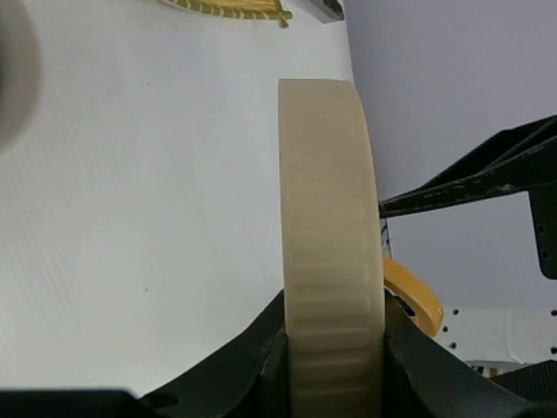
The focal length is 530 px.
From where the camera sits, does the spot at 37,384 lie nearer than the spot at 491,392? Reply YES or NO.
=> NO
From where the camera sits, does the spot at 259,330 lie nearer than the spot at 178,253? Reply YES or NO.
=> YES
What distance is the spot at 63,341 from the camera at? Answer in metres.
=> About 0.347 m.
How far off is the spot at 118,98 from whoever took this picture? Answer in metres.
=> Maybe 0.389 m.
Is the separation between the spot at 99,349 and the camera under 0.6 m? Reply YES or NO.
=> YES
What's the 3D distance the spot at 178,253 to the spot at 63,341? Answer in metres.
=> Around 0.123 m.
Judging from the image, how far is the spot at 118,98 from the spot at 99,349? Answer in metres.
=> About 0.175 m apart.
